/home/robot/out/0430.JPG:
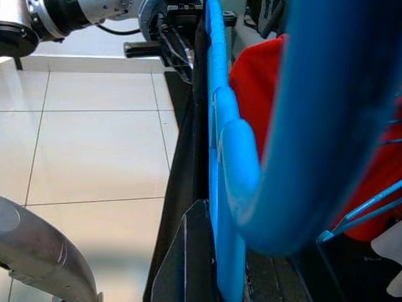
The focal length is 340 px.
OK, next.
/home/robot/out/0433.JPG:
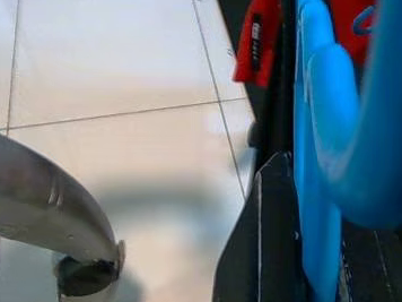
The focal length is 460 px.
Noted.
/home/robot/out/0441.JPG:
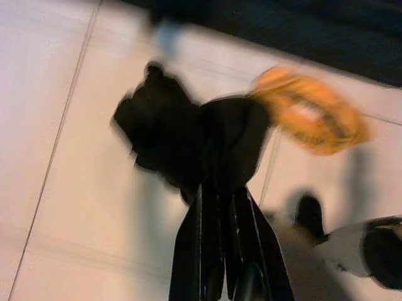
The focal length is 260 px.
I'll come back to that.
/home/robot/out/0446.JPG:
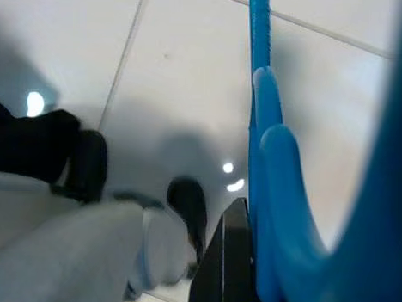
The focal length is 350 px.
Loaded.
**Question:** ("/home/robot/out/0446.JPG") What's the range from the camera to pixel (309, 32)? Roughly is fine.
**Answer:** 568 mm

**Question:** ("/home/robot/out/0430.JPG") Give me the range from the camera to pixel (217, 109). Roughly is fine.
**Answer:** 84 mm

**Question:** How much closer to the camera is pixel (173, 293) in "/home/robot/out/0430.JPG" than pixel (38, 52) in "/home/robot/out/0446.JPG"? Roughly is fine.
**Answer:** 576 mm

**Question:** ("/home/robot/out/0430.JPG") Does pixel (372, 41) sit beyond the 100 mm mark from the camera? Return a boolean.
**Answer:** false

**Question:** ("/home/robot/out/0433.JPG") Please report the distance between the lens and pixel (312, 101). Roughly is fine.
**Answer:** 62 mm

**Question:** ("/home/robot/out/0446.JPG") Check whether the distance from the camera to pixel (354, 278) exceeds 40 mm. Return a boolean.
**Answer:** true

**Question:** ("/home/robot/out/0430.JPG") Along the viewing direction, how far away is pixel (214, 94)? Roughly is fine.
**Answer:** 90 mm

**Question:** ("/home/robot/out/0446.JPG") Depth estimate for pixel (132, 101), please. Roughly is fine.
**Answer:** 627 mm

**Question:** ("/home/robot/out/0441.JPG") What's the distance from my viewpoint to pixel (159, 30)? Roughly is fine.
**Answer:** 684 mm

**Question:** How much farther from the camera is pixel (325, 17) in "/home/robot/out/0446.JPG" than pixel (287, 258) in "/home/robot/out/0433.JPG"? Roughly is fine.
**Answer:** 495 mm

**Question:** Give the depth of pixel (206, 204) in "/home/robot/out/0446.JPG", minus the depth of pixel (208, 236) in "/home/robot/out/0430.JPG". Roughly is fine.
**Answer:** 561 mm

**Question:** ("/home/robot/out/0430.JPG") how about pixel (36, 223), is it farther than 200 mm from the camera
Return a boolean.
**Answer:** true

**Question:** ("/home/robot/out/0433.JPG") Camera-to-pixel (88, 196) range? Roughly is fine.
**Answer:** 608 mm

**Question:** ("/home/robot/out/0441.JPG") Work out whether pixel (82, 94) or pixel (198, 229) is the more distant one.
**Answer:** pixel (82, 94)

